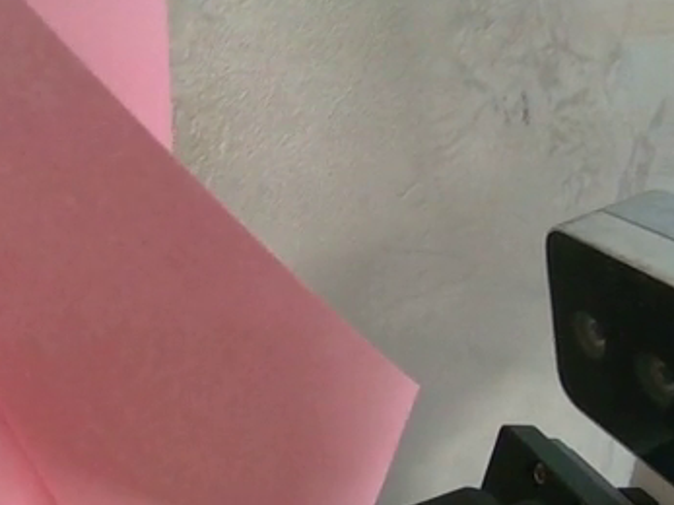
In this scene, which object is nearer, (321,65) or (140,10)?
(140,10)

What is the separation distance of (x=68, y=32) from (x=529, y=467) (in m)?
0.137

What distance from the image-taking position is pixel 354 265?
18.7cm

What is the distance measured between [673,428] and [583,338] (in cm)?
2.4

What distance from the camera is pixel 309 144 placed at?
16.6 centimetres

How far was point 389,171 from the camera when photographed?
0.645 ft

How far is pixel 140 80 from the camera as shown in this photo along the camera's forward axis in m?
0.123

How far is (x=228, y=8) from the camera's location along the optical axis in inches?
5.53

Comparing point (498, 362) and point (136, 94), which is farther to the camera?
point (498, 362)

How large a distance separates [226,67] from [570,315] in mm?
81

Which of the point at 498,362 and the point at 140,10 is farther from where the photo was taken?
the point at 498,362

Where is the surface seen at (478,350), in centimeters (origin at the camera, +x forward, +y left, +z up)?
(26.2, -4.7, -3.3)

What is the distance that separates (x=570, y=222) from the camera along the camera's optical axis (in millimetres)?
149

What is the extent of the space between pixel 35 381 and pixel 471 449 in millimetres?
205

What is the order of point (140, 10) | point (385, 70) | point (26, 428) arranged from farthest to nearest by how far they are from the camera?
1. point (385, 70)
2. point (140, 10)
3. point (26, 428)

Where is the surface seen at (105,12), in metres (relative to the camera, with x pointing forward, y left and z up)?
(0.116, 0.036, 0.037)

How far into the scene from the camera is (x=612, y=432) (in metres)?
0.151

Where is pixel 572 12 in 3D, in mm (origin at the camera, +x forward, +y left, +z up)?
(300, -85, 87)

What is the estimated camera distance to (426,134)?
0.212 metres

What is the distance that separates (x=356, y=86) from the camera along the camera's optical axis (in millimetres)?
180

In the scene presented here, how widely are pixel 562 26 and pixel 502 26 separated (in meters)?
0.057

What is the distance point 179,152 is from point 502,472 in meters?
0.113

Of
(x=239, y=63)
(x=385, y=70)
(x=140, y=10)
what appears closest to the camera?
(x=140, y=10)
